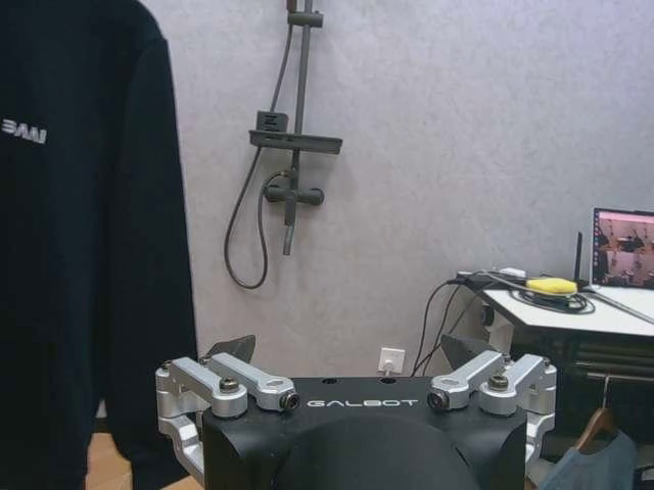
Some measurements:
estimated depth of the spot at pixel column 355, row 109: 1.3 metres.
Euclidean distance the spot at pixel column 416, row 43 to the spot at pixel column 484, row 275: 0.7 metres.
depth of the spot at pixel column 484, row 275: 1.2 metres.
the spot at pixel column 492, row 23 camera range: 1.2 metres.
